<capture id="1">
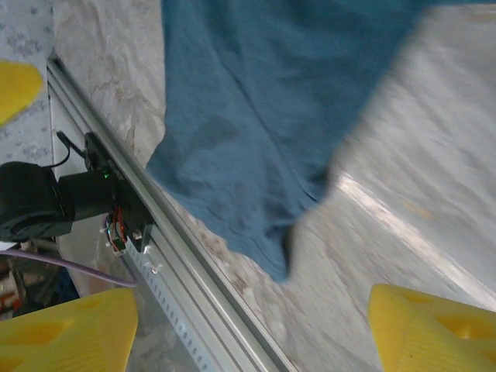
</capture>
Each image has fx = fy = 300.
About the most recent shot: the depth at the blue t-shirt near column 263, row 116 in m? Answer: about 0.187 metres
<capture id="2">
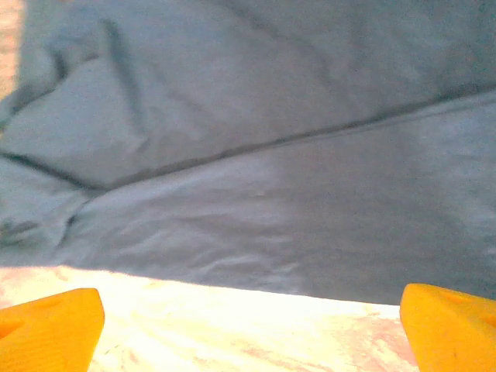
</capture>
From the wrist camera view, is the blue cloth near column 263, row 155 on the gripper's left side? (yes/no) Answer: no
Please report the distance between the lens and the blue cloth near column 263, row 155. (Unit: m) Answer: about 0.237 metres
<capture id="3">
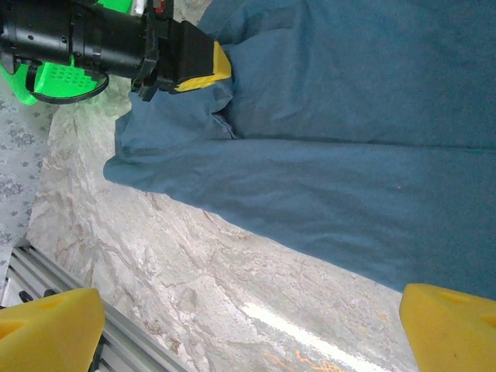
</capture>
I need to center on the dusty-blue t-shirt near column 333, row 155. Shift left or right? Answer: right
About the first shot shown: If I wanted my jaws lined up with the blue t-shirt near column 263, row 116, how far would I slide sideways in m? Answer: 0.009 metres right
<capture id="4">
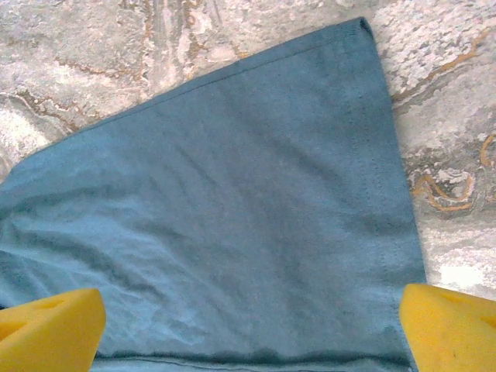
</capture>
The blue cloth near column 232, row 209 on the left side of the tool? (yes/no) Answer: yes
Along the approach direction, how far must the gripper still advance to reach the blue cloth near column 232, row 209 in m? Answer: about 0.093 metres
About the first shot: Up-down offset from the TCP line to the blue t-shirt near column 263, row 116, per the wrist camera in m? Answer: 0.031 metres up
